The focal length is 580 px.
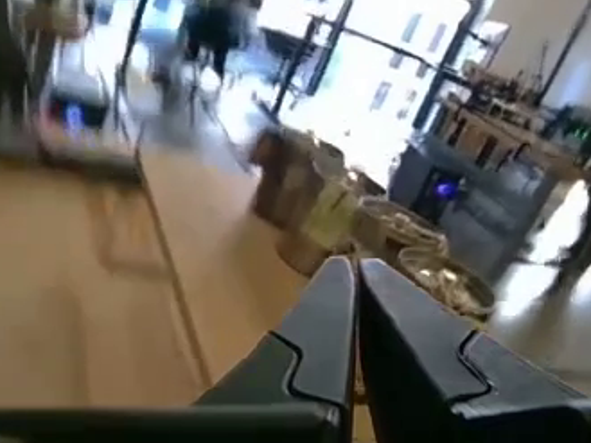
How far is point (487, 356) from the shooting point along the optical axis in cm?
6.9

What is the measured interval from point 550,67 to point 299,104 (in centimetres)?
202.0

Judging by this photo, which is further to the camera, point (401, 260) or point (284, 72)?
point (284, 72)

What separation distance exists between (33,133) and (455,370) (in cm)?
91.6

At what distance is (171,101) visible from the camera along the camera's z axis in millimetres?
3677

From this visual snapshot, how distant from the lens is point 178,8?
389.0 centimetres

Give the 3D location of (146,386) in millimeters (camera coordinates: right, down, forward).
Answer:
(-136, 150, 545)

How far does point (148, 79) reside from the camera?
12.171ft

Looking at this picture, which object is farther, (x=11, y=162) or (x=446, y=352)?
(x=11, y=162)

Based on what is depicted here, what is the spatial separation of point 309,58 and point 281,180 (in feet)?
13.61

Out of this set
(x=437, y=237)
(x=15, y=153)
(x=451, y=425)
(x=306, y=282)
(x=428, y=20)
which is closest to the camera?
(x=451, y=425)

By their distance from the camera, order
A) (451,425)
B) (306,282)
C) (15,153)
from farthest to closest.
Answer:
1. (15,153)
2. (306,282)
3. (451,425)

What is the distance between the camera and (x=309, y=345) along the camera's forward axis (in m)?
0.07

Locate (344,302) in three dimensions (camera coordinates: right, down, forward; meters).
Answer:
(0.007, 0.012, 0.085)

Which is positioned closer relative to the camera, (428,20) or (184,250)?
(184,250)

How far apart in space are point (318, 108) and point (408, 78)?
0.76 m

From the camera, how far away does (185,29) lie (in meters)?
3.94

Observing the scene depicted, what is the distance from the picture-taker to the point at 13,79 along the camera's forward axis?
0.80 meters

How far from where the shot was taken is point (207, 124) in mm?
3609

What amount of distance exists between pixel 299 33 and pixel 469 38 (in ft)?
4.41

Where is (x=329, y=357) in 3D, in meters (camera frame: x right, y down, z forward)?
(0.004, 0.016, 0.068)

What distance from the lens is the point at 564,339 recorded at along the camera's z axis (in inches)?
124.26
